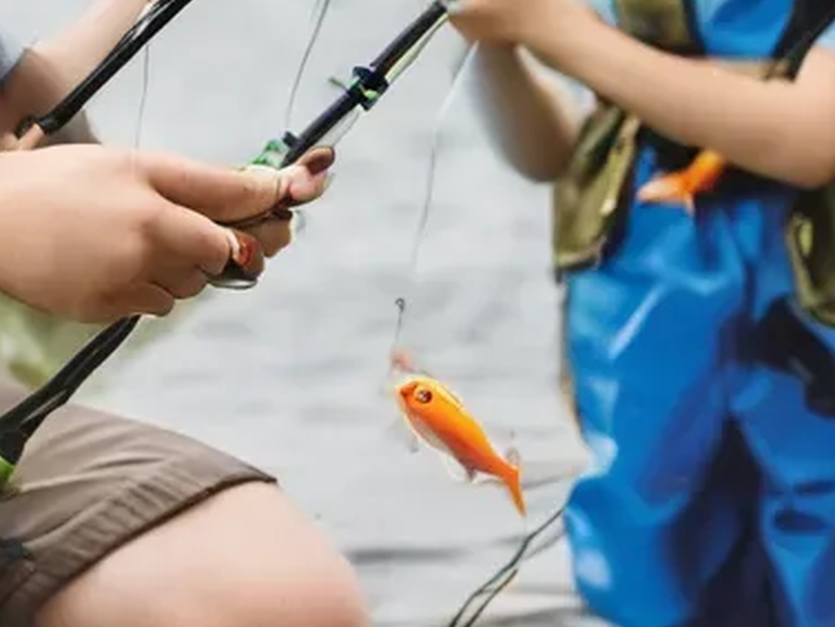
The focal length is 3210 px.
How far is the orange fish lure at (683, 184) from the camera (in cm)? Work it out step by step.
Edge pixels: (645, 204), (724, 159)
True span ≈ 9.9 cm
Apparent span = √((724 - 645)² + (204 - 159)²) = 91 px
Distance from the camera = focal length · true span / apparent span = 3210 · 9.9 / 91 = 349.2 cm
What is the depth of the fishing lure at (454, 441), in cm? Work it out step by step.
Edge pixels: (393, 382), (524, 495)
True span ≈ 14.0 cm
Apparent span = √((524 - 393)² + (495 - 382)²) = 173 px
Distance from the camera = focal length · true span / apparent span = 3210 · 14.0 / 173 = 259.8 cm
